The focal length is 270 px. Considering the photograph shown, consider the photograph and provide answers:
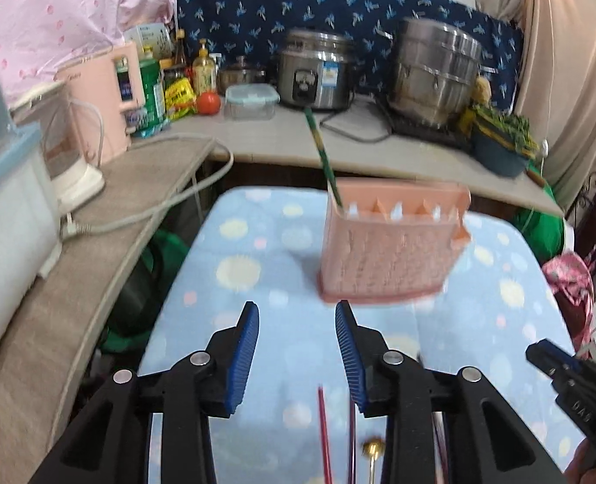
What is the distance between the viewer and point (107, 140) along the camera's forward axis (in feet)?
1.397

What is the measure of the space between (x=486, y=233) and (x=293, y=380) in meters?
0.474

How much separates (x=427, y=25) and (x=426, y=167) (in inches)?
15.88

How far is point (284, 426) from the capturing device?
0.226 m

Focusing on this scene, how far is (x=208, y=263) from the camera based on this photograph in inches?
14.76

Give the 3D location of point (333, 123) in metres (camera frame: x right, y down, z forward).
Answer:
(0.102, -0.337, 0.706)

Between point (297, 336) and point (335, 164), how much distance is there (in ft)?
1.219

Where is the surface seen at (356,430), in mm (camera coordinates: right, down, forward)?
(61, 197, 223)

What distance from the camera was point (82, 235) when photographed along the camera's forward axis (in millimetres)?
300

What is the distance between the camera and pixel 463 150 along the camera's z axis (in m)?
0.693

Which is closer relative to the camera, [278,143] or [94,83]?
[94,83]

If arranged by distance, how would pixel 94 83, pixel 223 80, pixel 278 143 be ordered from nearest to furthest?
1. pixel 94 83
2. pixel 278 143
3. pixel 223 80

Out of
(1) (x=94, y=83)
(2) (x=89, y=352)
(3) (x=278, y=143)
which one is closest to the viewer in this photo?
(2) (x=89, y=352)

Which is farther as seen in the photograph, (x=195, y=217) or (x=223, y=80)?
(x=223, y=80)

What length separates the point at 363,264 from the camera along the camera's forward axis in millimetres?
288

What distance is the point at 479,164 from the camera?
2.146 ft

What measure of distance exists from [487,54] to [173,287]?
1293 millimetres

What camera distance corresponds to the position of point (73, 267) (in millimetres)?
259

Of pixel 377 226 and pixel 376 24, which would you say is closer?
pixel 377 226

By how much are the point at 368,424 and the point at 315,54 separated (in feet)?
2.710

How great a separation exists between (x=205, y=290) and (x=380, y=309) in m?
0.234

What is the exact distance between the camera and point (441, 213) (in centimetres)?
32.0

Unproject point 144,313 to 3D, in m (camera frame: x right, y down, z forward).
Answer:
(-0.338, 0.159, 0.506)
